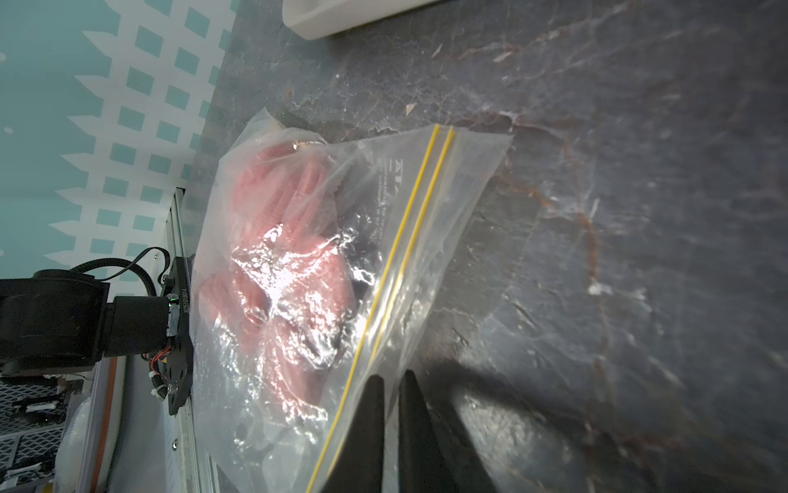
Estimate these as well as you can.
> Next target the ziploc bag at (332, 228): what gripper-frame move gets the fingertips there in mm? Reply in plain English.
26 mm left, 35 mm up and 53 mm forward to reach the ziploc bag at (332, 228).
